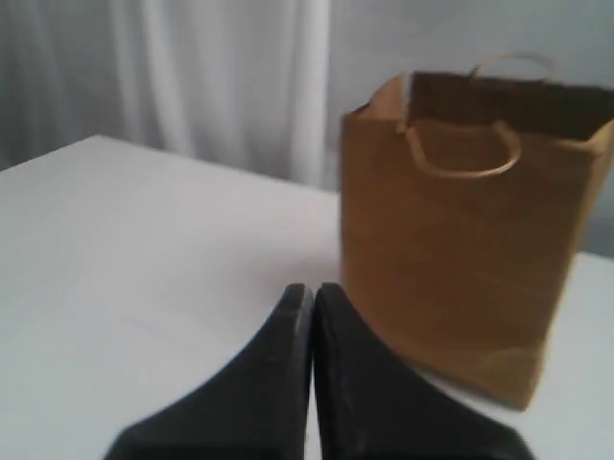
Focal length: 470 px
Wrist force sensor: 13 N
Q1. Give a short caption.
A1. A brown paper bag with handles stands on a white surface, with dark gripper tips in the foreground.

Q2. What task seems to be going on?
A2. Possibly approaching or handling a paper bag

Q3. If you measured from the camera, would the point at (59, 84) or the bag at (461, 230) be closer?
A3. bag at (461, 230)

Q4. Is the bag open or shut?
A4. The bag is standing upright with its top open.

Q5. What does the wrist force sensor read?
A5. 13 N

